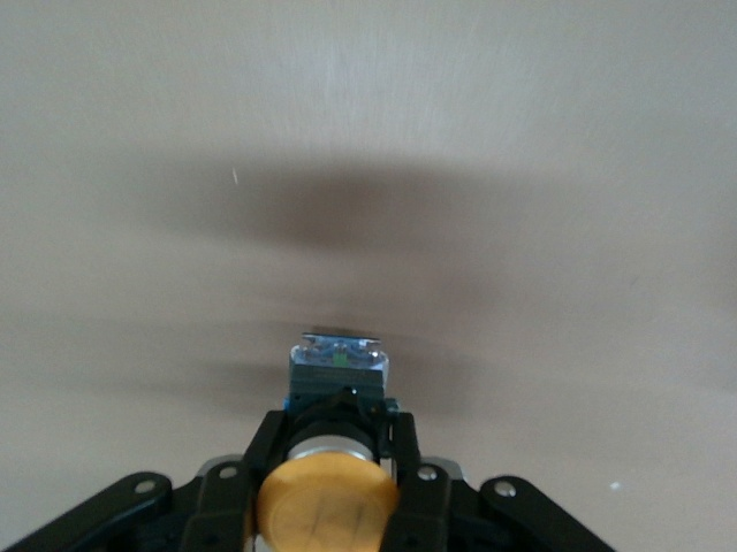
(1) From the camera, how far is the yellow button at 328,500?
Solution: About 11.3cm.
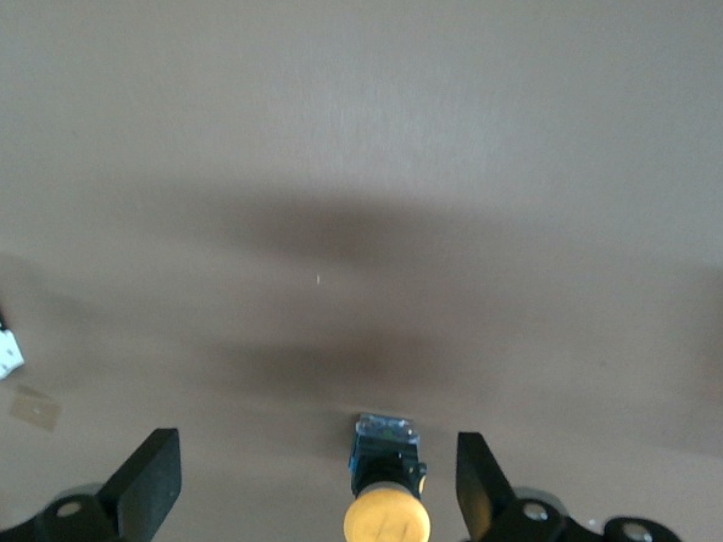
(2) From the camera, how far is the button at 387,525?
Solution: About 20.9cm.
